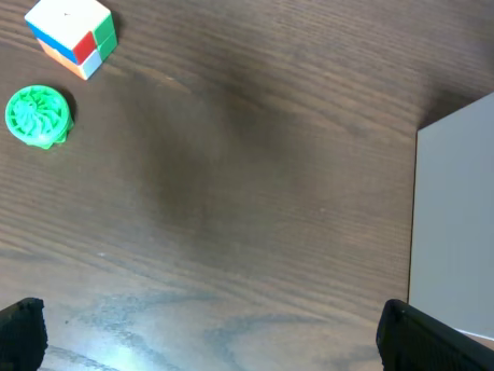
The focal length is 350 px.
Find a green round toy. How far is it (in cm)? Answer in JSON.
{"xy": [38, 111], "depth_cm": 29.6}
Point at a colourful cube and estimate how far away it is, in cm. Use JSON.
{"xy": [71, 23], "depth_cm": 28.5}
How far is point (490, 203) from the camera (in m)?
0.252
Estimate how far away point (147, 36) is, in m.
0.347
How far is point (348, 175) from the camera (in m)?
0.342
